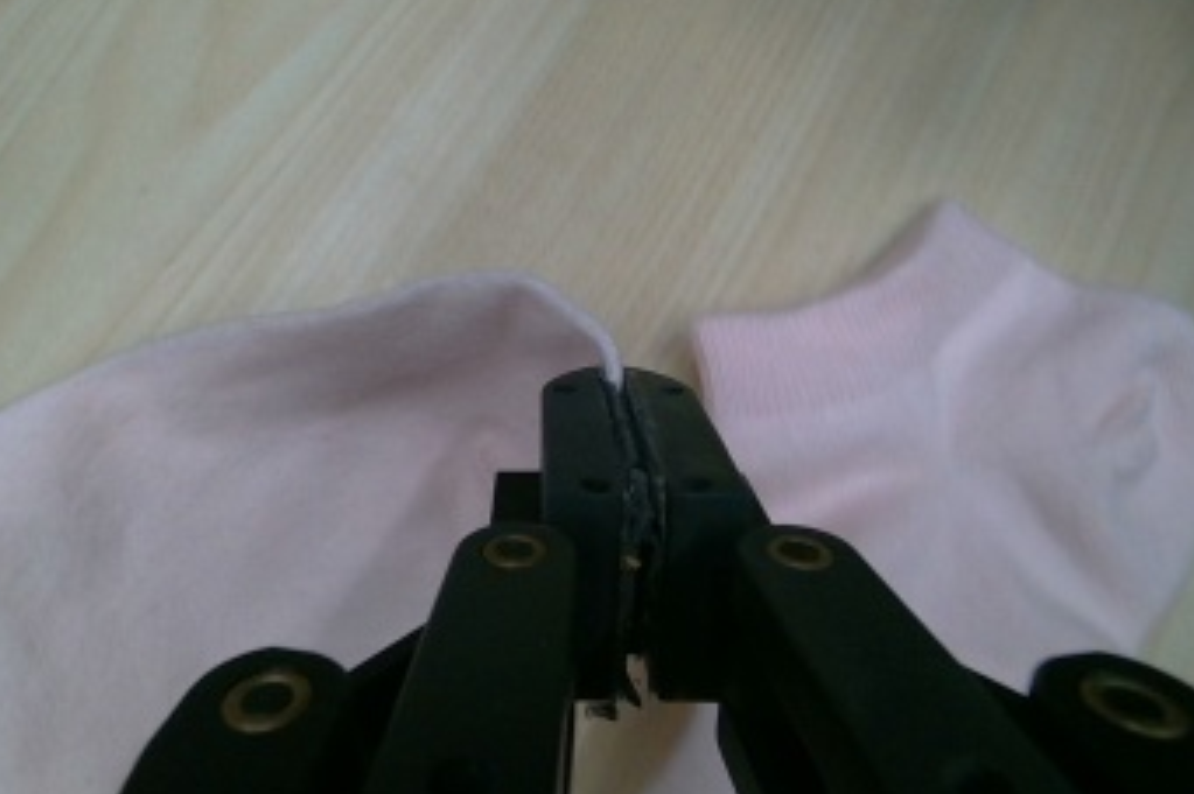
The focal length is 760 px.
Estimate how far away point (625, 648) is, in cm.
8.2
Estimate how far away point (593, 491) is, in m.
0.080
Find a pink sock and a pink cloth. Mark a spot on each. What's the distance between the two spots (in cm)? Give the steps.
Pink sock: pixel (964, 410), depth ≈ 14.1 cm
Pink cloth: pixel (215, 505), depth ≈ 13.2 cm
Difference in the image plane ≈ 13.7 cm
Depth difference = 14.1 − 13.2 = 0.9 cm
Straight-line distance = √(difference in the image plane² + depth difference²) = √(13.7² + 0.9²) = 13.7 cm
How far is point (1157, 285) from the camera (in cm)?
15.0
